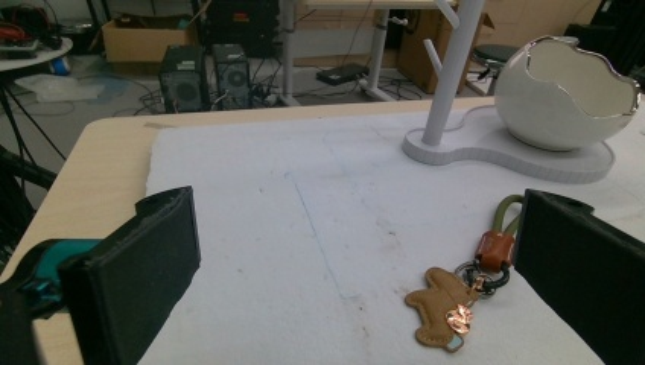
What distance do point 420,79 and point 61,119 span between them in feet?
7.230

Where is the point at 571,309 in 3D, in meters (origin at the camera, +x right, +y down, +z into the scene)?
(0.056, 0.029, 0.074)

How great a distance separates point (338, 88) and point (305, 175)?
2.033 meters

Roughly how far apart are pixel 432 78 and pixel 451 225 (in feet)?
7.190

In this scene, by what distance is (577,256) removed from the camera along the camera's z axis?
7.2cm

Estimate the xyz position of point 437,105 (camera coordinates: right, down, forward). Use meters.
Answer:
(0.119, -0.080, 0.341)

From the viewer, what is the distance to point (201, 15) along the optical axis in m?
2.478

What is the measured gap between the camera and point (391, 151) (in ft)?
1.224

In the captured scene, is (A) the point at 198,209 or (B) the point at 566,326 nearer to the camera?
(B) the point at 566,326

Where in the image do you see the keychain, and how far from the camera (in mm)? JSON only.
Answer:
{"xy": [457, 300], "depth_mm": 215}

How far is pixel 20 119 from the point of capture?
163.5 cm

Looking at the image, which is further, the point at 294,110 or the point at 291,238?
the point at 294,110

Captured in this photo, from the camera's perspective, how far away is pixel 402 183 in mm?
326

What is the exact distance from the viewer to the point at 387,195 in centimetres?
30.8

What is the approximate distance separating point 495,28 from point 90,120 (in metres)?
2.765

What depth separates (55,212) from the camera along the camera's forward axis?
11.36 inches

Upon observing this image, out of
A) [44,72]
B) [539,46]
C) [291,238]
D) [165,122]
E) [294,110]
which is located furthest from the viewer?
[44,72]

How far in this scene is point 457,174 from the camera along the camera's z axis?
347mm
